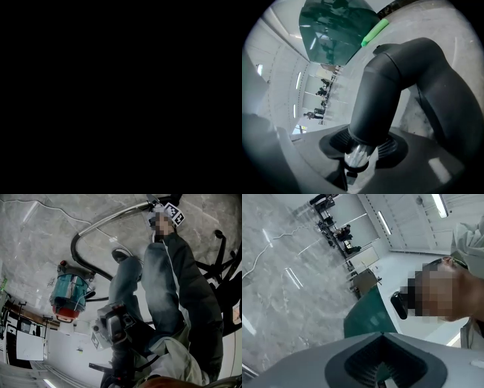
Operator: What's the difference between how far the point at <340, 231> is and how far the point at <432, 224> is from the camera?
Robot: about 3.04 meters
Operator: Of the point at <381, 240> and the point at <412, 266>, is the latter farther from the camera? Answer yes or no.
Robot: no
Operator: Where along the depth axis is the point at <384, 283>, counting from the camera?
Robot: about 3.22 meters
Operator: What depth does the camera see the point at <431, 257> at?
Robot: about 2.90 meters
